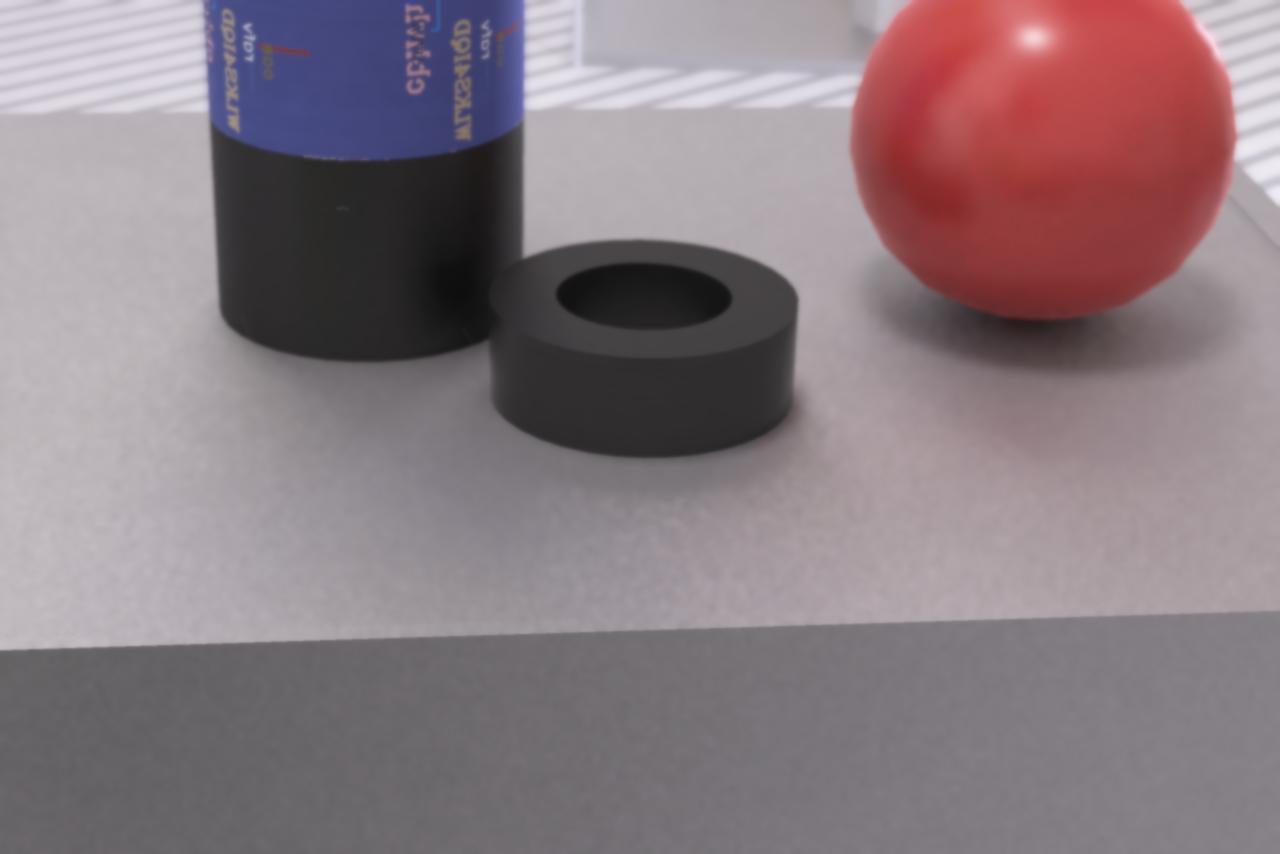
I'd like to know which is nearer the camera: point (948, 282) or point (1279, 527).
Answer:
point (1279, 527)
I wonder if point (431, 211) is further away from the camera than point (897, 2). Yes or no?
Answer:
no
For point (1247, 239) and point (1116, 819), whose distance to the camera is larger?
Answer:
point (1247, 239)
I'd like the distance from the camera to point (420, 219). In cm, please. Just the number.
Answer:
44.6
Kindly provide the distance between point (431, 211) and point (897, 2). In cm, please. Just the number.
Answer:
211.6
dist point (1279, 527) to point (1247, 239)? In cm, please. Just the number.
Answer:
13.7
